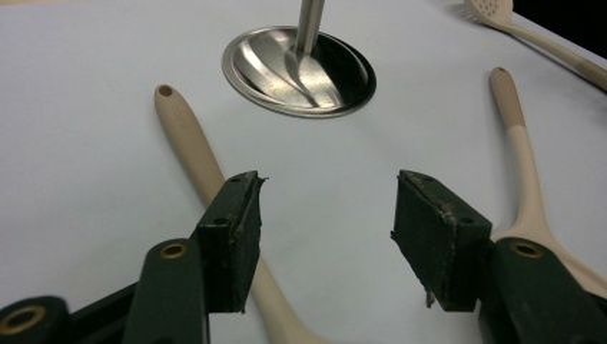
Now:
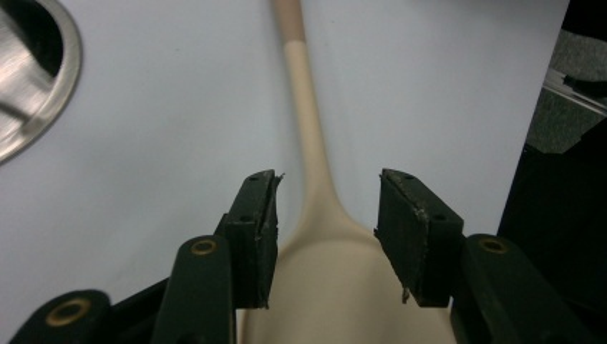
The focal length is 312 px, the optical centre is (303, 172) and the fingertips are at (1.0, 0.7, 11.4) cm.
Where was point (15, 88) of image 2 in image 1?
[317, 91]
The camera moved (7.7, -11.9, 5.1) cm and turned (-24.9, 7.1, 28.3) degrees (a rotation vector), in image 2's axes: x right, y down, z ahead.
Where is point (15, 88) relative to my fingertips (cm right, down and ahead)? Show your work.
Same point in image 1: (317, 91)
Lens distortion: small
Corrected for the turn = (317, 91) rotated by (24.9, -7.1, -28.3) degrees = (188, -65)
Shift in x = 188 - 15 = 173 px
Pixels from centre = 188 - 303 = -115 px
Depth = (focal length · move right - pixels from centre · move ahead) / shift = (312 · 7.7 - (-115) · 5.1) / 173 = (2402.4 - (-586.5)) / 173 = 2988.9 / 173 = 17.3 cm
Right of the camera ≈ -16.2 cm
Down from the camera ≈ -4.7 cm
From the fingertips = (right, down, depth) - fingertips = (-16.2, -4.7, 17.3) - (1.0, 0.7, 11.4) = (-17.2, -5.4, 5.9) cm
If I closed now, would that point be between the fingertips? no
